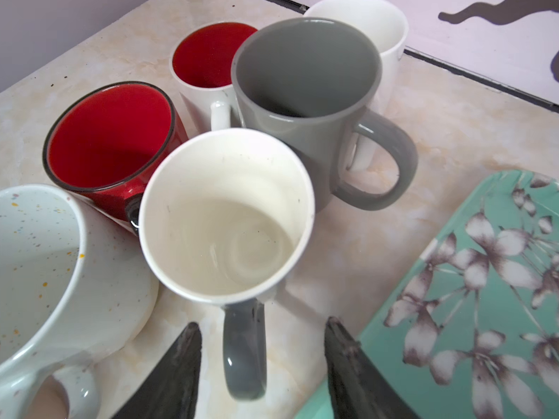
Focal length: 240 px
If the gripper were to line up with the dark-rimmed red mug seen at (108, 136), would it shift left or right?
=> left
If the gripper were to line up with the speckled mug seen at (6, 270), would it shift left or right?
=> left
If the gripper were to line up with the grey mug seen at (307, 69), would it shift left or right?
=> right
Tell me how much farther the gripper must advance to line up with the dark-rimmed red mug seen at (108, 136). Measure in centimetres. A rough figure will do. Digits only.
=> 13
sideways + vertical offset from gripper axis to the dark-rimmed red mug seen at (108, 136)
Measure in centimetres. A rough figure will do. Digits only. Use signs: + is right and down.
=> -13, -4
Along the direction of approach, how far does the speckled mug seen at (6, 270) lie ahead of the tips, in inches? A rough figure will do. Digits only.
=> 2
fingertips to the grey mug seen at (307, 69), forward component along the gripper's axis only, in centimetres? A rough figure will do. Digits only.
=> 11
